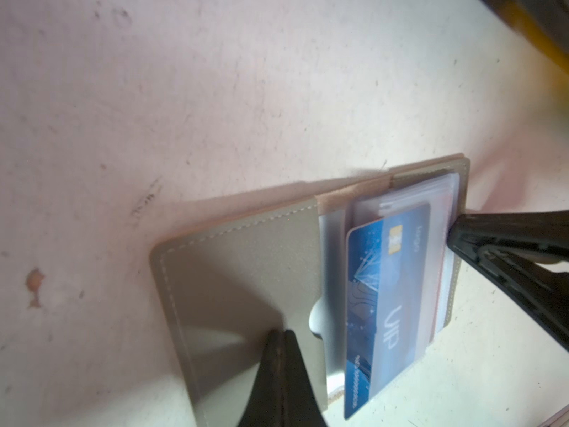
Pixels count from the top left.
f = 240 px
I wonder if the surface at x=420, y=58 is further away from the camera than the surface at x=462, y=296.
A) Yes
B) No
B) No
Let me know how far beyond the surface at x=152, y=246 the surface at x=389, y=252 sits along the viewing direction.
0.026 m
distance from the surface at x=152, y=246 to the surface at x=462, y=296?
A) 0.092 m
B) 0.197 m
B) 0.197 m
